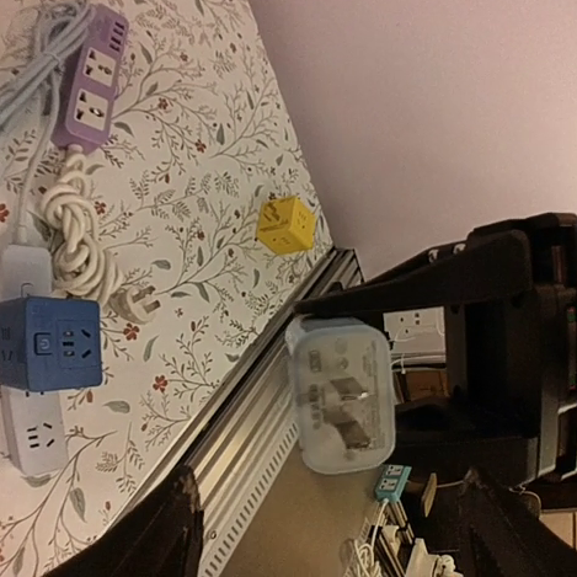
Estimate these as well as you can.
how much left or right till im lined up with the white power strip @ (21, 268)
23.0 cm left
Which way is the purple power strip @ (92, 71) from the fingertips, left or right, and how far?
22.2 cm left
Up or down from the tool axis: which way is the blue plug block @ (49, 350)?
down
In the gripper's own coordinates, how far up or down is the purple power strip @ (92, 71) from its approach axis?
12.6 cm up
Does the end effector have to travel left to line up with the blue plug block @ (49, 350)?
yes
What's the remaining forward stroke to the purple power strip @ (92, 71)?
around 30.6 cm
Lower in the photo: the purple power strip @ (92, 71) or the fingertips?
the fingertips
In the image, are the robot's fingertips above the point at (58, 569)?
yes
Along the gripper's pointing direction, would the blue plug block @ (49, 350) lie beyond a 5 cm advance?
yes
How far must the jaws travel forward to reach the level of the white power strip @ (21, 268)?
around 17.1 cm
